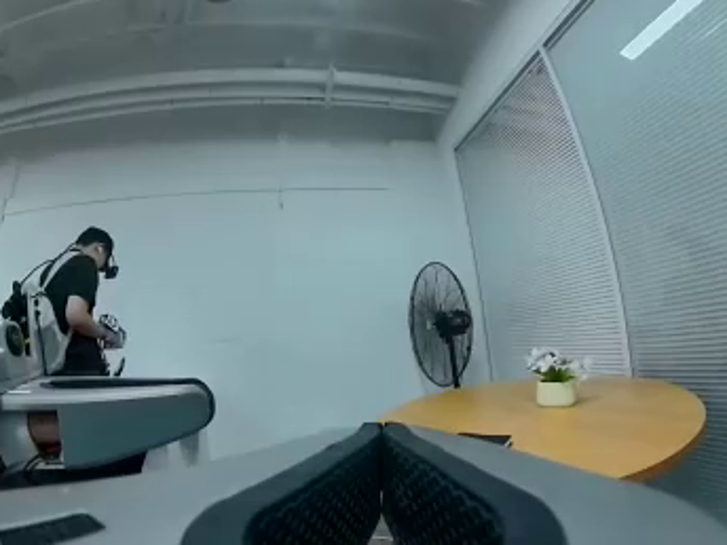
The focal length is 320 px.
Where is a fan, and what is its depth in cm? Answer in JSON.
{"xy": [440, 313], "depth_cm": 199.1}
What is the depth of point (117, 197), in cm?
207.1
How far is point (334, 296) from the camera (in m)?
2.261
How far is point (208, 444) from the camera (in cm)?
186.6
